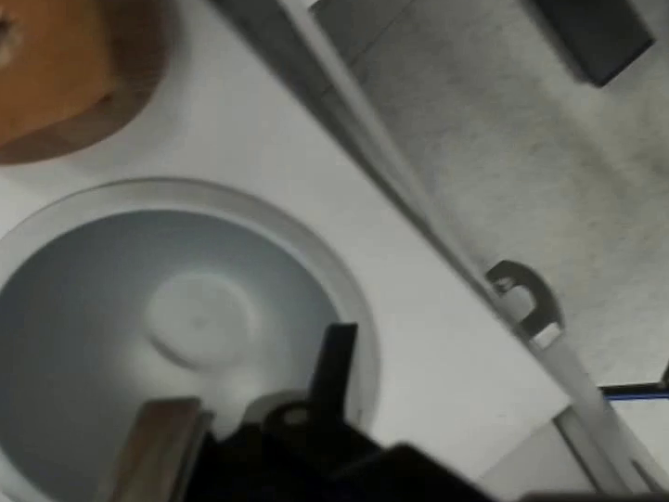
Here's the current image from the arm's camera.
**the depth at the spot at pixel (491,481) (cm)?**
29.6 centimetres.

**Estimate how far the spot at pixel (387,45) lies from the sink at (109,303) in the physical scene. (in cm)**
I'd say 65.0 centimetres.

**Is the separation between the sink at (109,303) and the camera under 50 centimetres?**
Yes.

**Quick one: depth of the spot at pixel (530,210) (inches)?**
It's 35.6 inches away.

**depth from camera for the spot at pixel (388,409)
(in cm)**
I'd estimate 28.9 centimetres.

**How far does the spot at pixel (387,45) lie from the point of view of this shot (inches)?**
Looks like 33.6 inches.

